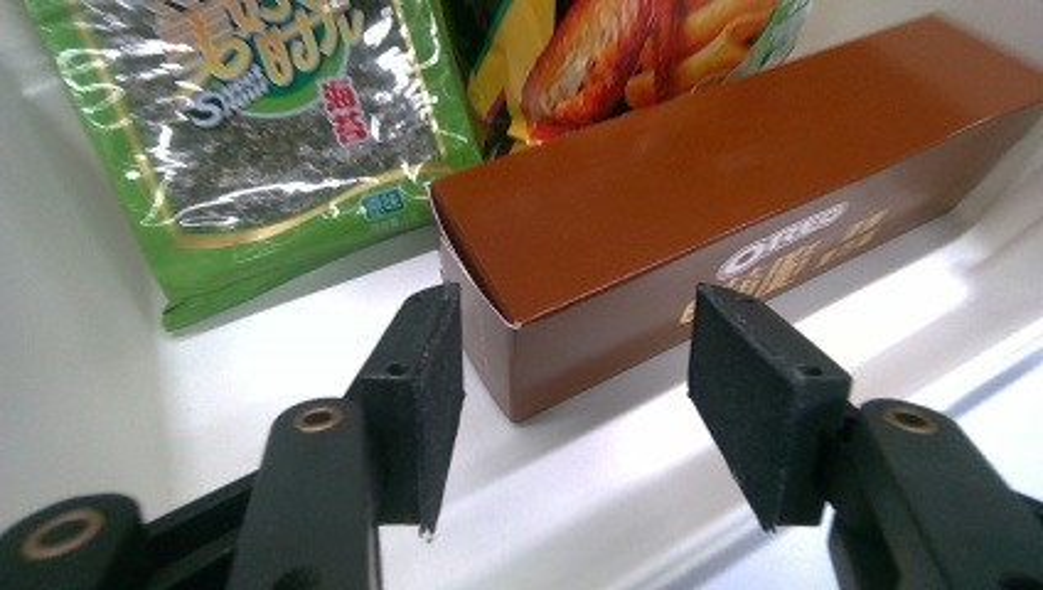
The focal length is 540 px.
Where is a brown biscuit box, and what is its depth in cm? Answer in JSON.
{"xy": [724, 210], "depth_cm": 12.6}
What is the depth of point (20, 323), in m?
0.11
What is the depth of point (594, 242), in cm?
12.0
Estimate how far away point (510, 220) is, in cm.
12.4
